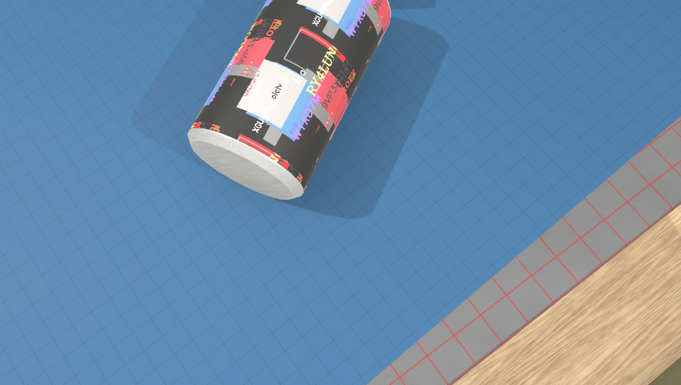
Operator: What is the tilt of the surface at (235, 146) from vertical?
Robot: Approximately 46°
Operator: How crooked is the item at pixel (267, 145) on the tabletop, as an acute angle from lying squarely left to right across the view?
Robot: Approximately 65°
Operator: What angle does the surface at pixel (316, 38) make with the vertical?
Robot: Approximately 71°
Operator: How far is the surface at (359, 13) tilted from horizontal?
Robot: Approximately 43°
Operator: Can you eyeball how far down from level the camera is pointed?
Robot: Approximately 72°
